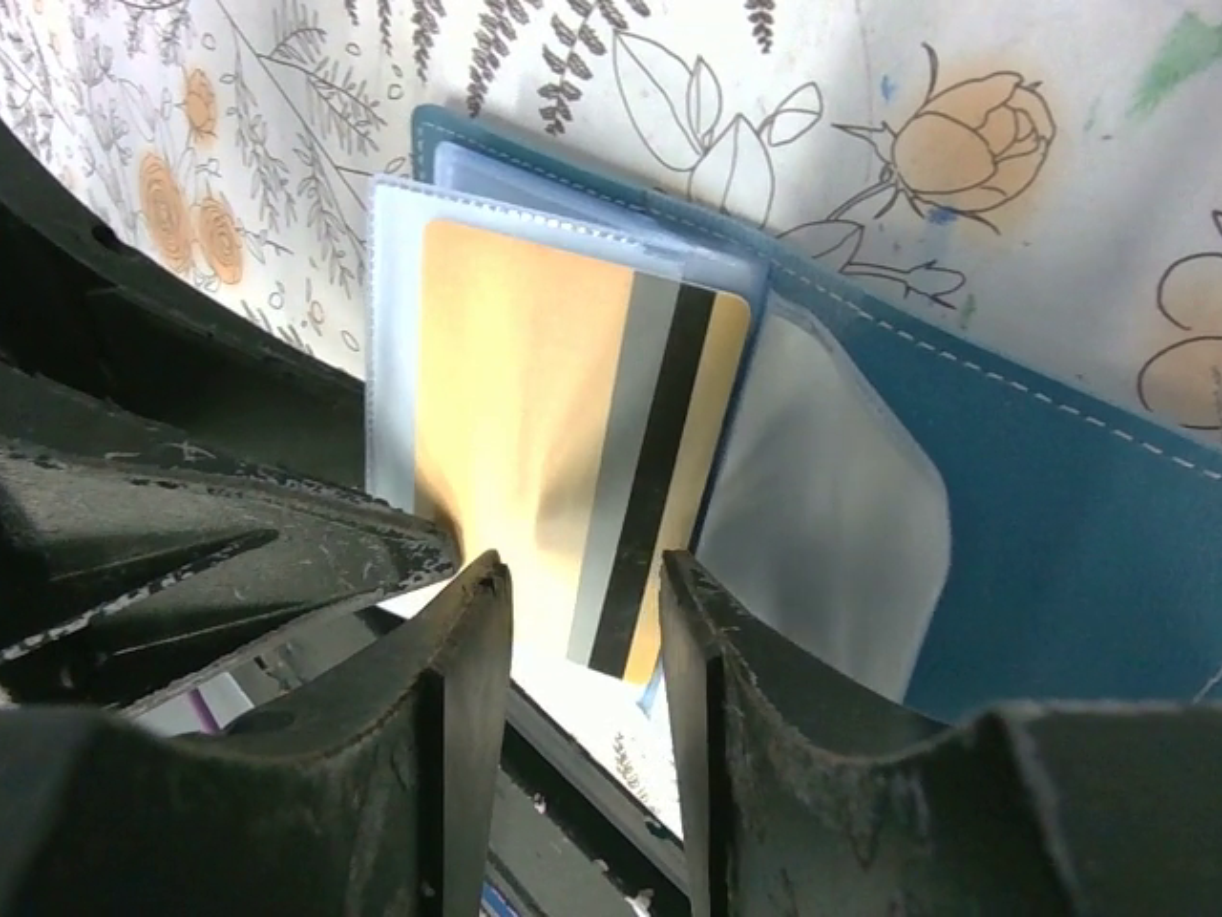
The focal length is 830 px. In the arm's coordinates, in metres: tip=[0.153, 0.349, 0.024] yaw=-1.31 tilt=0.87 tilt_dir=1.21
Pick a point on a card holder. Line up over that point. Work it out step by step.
Card holder: pixel (1146, 562)
Spot straight below the gripper: (604, 559)
Gap right in the picture: about 0.079 m
Gap up in the picture: about 0.025 m
Picture right, in the arm's axes = (cos(yaw), sin(yaw)) = (cos(-1.31), sin(-1.31)) = (0.258, -0.966)
Picture up, in the arm's axes = (-sin(yaw), cos(yaw)) = (0.966, 0.258)
Move = gap right * picture right + gap up * picture up = 0.079 * (0.258, -0.966) + 0.025 * (0.966, 0.258) = (0.045, -0.070) m
New position = tip + move = (0.153, 0.349) + (0.045, -0.070) = (0.198, 0.279) m
Distance to move = sqrt(0.045^2 + (-0.070)^2) = 0.083 m
Already lined up (within 0.02 m)? 0.083 >= 0.02, so no
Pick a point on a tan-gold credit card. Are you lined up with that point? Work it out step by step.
Tan-gold credit card: pixel (579, 352)
Spot straight below the gripper: (604, 559)
Gap right in the picture: about -0.001 m
Gap up in the picture: about 0.040 m
Picture right, in the arm's axes = (cos(yaw), sin(yaw)) = (cos(-1.31), sin(-1.31)) = (0.258, -0.966)
Picture up, in the arm's axes = (-sin(yaw), cos(yaw)) = (0.966, 0.258)
Move = gap right * picture right + gap up * picture up = -0.001 * (0.258, -0.966) + 0.040 * (0.966, 0.258) = (0.038, 0.011) m
New position = tip + move = (0.153, 0.349) + (0.038, 0.011) = (0.191, 0.360) m
Distance to move = sqrt(0.038^2 + 0.011^2) = 0.040 m
Lined up (within 0.02 m)? 0.040 >= 0.02, so no
